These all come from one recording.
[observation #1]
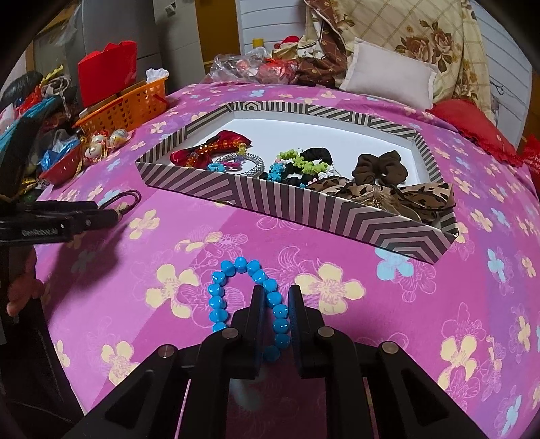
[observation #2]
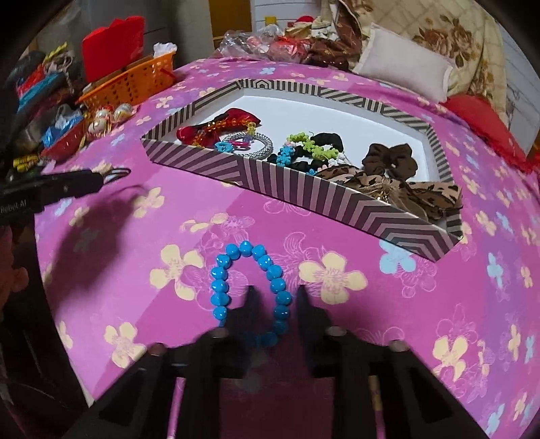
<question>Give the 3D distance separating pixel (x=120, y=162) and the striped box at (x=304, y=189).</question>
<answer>The actual distance between pixel (x=120, y=162) and the striped box at (x=304, y=189) is close to 274 mm.</answer>
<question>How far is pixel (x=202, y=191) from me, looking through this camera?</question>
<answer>The camera is separated from pixel (x=202, y=191) by 184 mm.</answer>
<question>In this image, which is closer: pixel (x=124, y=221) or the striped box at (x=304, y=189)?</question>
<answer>Comparing how far pixel (x=124, y=221) and the striped box at (x=304, y=189) are from the camera, the nearer is the striped box at (x=304, y=189).</answer>
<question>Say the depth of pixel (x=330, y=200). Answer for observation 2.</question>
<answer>The picture puts pixel (x=330, y=200) at a depth of 143 mm.</answer>
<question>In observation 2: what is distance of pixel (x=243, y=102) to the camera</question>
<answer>Pixel (x=243, y=102) lies at roughly 300 mm from the camera.</answer>
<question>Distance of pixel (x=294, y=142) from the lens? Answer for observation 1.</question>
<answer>The camera is separated from pixel (x=294, y=142) by 261 mm.</answer>
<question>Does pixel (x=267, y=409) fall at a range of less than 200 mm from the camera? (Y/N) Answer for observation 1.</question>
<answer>Y</answer>
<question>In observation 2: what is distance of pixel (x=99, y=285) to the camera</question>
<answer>The distance between the lens and pixel (x=99, y=285) is 134 mm.</answer>
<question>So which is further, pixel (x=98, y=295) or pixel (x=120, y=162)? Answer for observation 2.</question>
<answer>Of pixel (x=98, y=295) and pixel (x=120, y=162), the one sitting further away is pixel (x=120, y=162).</answer>
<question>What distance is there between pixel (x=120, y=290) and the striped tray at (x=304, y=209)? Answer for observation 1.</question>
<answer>Straight-line distance, pixel (x=120, y=290) to the striped tray at (x=304, y=209): 164 mm.</answer>
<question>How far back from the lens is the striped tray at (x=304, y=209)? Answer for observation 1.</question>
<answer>The distance from the camera to the striped tray at (x=304, y=209) is 152 mm.</answer>
